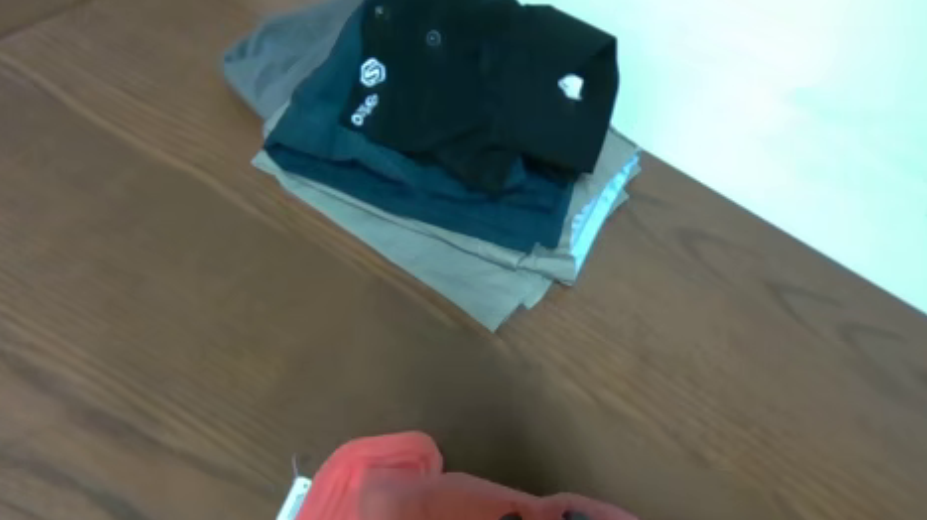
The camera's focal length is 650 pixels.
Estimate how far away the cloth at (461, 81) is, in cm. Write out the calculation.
Real size ≈ 22.3 cm
Opposite edges: (362, 50), (606, 126)
Size in the image = √((606 - 362)² + (126 - 50)²) = 256 px
Distance from the camera = focal length · real size / size in the image = 650 · 22.3 / 256 = 56.6 cm
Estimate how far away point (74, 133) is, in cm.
50.9
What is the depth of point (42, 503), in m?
0.369
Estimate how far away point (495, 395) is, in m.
0.510
